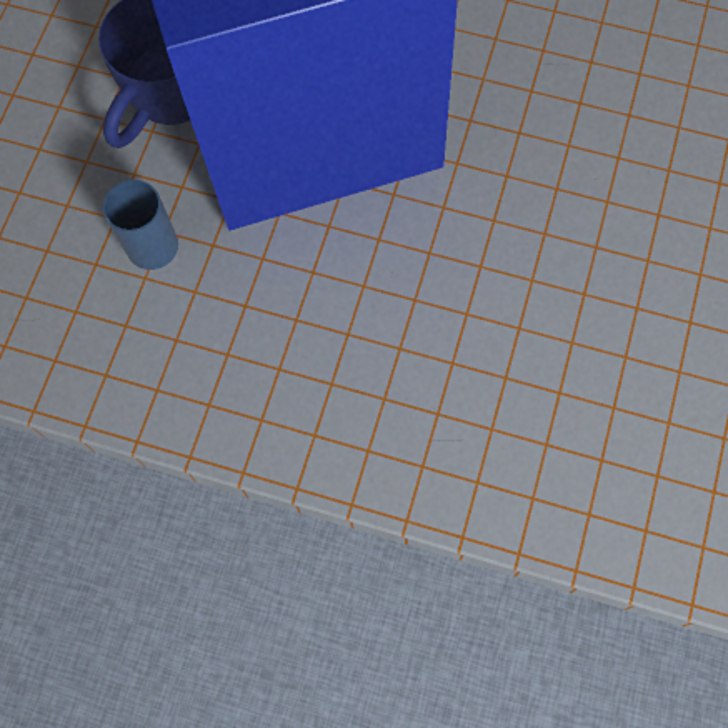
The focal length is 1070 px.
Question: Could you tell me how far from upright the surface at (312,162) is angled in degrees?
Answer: 0°.

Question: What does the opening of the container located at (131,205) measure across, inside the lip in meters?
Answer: 0.03 metres.

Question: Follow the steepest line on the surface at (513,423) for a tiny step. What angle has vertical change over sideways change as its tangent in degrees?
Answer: 0°.

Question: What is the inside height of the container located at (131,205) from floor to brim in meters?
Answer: 0.06 metres.

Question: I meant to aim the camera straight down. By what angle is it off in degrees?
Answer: 18°.

